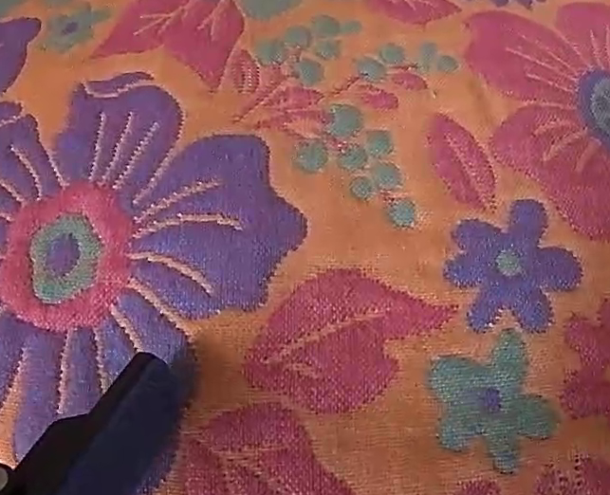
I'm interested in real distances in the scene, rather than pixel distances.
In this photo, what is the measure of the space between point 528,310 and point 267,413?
0.06 meters

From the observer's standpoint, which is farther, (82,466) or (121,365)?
(121,365)

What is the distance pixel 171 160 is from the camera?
0.15 m

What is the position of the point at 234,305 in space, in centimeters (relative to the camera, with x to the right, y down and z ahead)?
(-1.6, 1.3, 13.0)

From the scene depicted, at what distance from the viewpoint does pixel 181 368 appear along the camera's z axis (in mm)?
124

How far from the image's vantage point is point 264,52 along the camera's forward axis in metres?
0.17

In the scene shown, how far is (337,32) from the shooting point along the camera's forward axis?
179 millimetres

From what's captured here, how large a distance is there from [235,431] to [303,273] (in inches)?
1.55

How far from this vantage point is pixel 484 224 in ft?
0.46

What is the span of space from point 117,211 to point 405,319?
0.251 feet

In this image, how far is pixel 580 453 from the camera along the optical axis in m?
0.11

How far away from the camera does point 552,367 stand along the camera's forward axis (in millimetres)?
119

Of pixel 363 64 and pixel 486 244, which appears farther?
pixel 363 64

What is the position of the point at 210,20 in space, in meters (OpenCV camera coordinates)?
(-0.034, -0.075, 0.184)

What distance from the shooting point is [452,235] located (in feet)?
0.45

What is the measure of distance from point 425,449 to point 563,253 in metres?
0.06

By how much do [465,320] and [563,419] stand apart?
0.03m

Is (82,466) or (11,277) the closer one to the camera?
(82,466)

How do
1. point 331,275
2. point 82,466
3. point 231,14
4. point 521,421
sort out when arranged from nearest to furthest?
1. point 82,466
2. point 521,421
3. point 331,275
4. point 231,14

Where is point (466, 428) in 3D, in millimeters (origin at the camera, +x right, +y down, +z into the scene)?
(32, 38, 114)

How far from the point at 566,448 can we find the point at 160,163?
0.12 m

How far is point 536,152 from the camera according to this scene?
5.92 inches

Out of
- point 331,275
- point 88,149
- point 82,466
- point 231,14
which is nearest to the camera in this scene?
point 82,466
